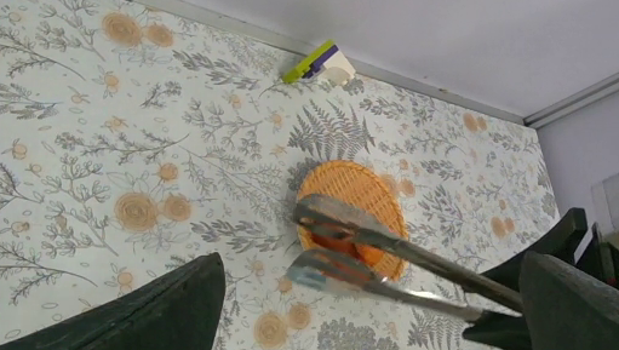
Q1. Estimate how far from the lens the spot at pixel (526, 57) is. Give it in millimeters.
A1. 874 millimeters

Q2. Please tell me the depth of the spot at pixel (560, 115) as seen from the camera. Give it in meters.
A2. 1.065 meters

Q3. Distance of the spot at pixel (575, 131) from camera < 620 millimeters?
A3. no

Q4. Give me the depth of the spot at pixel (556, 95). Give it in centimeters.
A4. 102.3 centimeters

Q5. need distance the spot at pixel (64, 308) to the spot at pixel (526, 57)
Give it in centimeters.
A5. 78.1 centimeters

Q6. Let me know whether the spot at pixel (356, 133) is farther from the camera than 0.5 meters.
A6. yes

